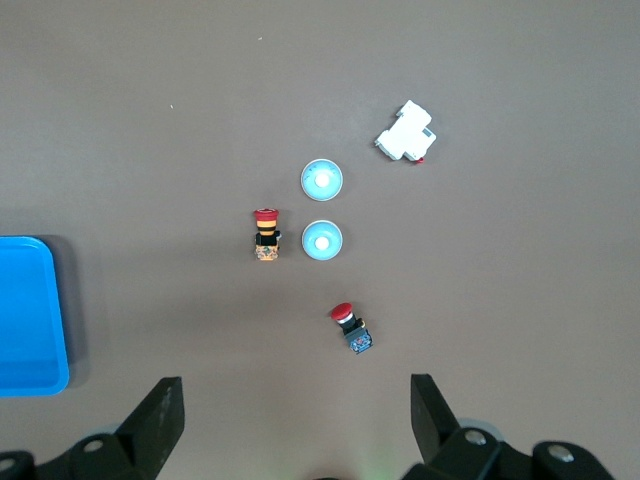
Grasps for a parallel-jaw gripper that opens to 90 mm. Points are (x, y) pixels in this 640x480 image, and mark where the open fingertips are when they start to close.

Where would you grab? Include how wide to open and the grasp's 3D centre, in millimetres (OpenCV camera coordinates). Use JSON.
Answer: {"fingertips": [[380, 124], [428, 151]], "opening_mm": 84, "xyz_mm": [125, -157, 586]}

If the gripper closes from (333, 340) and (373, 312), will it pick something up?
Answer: Yes

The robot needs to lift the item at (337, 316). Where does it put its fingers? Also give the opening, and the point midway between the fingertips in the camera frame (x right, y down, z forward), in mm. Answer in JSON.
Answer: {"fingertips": [[337, 333], [368, 316]], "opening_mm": 59, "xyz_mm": [51, 137, 637]}

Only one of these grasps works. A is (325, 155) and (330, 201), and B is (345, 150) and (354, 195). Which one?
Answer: A

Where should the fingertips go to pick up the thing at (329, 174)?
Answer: [[301, 197], [341, 161]]

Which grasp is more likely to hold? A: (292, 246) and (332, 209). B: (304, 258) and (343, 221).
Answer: B

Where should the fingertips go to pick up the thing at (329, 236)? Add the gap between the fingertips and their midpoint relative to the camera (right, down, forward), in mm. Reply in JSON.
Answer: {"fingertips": [[297, 241], [347, 237]], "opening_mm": 80, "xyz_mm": [0, -4, 608]}

